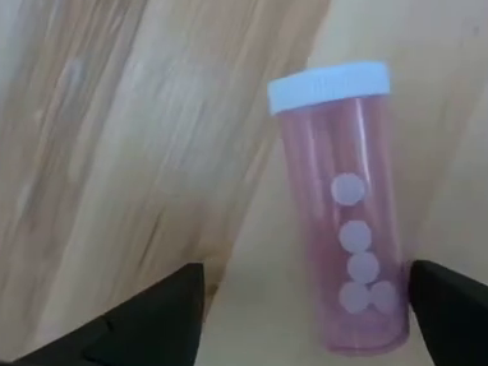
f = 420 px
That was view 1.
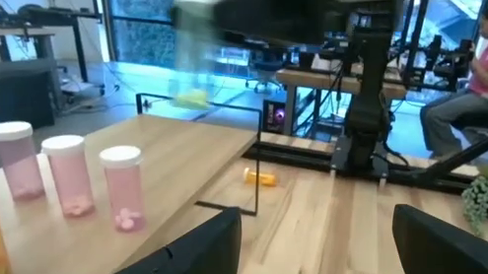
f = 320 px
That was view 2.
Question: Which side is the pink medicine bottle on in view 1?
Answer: Right.

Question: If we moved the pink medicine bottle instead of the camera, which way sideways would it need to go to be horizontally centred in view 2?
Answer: Right.

